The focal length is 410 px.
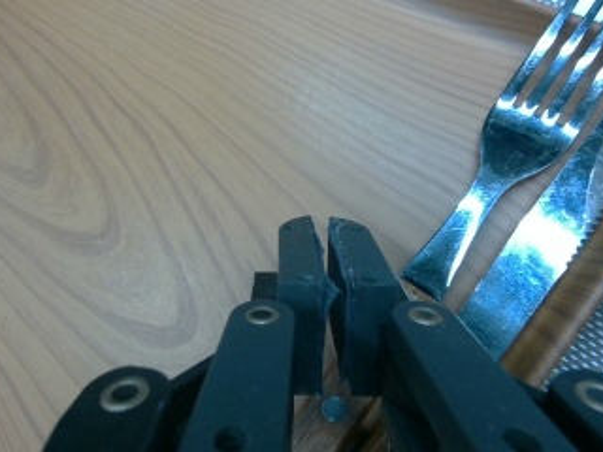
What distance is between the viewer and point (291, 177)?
0.437ft

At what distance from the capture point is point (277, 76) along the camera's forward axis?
0.472ft

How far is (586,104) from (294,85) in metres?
0.09

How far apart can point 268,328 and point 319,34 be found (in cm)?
11.7

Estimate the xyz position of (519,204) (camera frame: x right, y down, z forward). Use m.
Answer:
(0.061, -0.006, 0.117)

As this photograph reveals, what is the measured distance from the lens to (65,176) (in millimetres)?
151

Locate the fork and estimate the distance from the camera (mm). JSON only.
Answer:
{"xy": [502, 142], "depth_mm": 121}

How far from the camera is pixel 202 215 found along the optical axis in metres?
0.14

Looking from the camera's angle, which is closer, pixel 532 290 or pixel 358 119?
pixel 532 290

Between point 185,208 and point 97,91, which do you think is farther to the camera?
point 97,91

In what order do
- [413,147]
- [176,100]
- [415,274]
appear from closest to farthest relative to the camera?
[415,274], [413,147], [176,100]

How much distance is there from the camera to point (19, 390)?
0.441 ft

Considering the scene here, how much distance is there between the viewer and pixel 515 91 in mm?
124

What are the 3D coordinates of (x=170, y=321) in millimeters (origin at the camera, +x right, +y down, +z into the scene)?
(-42, 30, 129)

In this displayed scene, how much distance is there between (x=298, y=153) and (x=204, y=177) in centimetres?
3.3

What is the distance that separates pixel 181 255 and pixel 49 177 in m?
0.07

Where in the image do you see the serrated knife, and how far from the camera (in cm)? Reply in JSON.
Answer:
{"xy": [558, 215], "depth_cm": 11.2}

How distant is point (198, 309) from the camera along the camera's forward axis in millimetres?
128

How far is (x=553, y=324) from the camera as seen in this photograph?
9.1 cm
